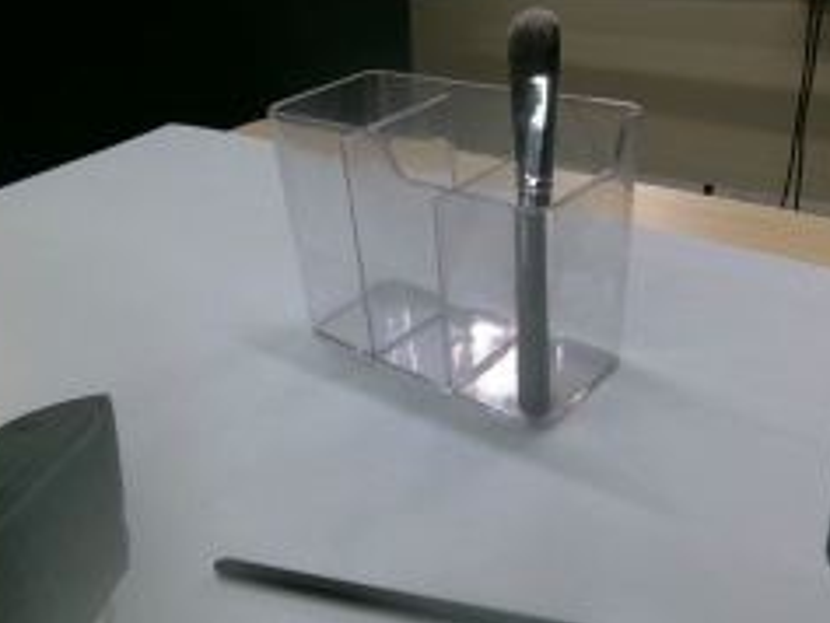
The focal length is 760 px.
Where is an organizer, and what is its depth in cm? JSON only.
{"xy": [411, 225], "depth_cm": 26.1}
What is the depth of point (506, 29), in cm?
153.6
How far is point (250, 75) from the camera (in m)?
1.115
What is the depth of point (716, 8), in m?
1.283
